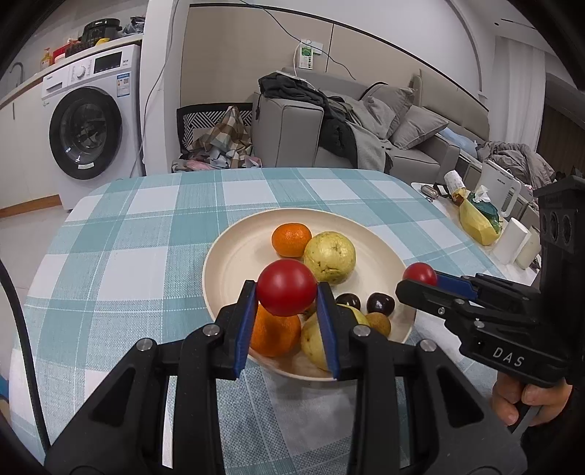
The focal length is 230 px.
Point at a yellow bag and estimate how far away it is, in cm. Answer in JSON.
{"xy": [476, 225], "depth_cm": 47.5}
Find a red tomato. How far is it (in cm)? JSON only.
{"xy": [287, 286], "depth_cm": 10.6}
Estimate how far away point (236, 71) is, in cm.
122.0
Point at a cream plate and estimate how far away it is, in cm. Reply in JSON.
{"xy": [242, 249], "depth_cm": 22.8}
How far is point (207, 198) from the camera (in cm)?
31.5
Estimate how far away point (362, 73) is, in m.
1.423
